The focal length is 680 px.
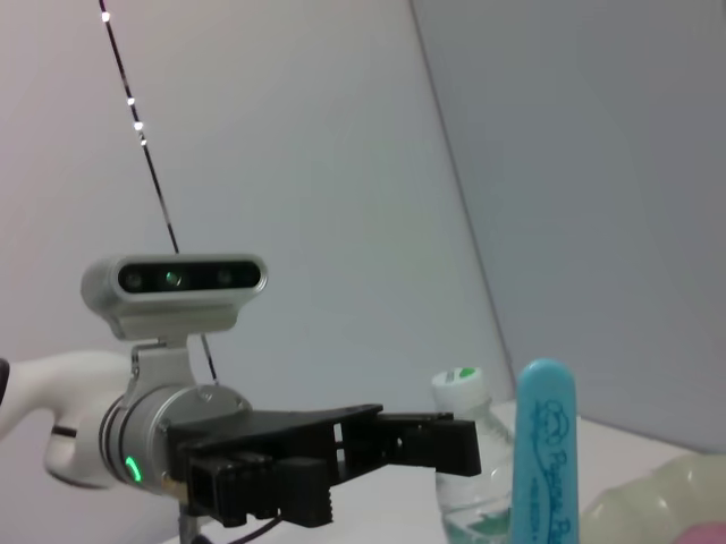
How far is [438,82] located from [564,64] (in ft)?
0.761

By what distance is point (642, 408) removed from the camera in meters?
0.670

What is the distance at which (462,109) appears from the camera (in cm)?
81.1

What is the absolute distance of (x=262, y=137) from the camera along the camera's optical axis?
2.674 feet

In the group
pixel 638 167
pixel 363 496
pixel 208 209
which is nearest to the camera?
pixel 638 167

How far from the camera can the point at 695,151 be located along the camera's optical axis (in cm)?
53.0

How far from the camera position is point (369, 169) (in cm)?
84.2

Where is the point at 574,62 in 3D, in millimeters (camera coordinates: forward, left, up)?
(622, -183, 190)

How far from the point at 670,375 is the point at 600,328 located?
3.50 inches

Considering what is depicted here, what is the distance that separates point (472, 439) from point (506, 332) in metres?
0.625

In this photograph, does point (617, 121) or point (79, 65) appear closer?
point (617, 121)

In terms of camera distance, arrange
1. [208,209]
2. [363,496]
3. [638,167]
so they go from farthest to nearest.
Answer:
[208,209], [363,496], [638,167]

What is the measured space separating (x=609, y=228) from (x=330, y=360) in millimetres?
367

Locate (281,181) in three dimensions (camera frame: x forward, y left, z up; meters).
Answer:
(0.820, 0.106, 0.110)

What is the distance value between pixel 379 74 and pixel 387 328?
313 mm

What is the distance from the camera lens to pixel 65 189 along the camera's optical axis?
2.454 ft

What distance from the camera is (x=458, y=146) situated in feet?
2.754

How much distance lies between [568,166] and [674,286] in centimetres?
15.5

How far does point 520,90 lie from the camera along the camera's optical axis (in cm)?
70.3

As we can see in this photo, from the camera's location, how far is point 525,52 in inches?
26.74

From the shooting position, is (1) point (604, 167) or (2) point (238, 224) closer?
(1) point (604, 167)

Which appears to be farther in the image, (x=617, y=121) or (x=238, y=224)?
(x=238, y=224)

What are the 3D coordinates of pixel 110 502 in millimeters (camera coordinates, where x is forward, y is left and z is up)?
(751, 281, -248)
